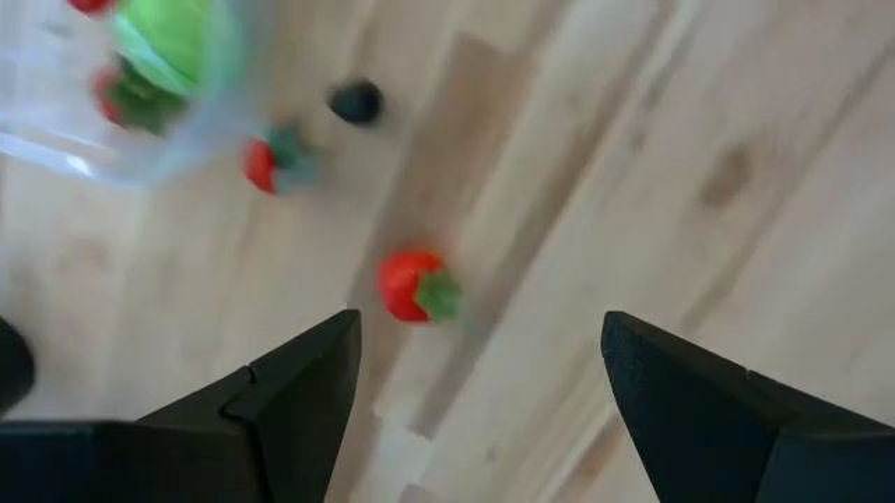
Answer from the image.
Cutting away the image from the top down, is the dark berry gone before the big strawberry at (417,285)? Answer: yes
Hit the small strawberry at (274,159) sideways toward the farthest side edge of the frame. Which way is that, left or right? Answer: right
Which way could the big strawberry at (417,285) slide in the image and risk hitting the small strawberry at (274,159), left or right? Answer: left
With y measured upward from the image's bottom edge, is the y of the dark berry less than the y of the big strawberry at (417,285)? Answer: no
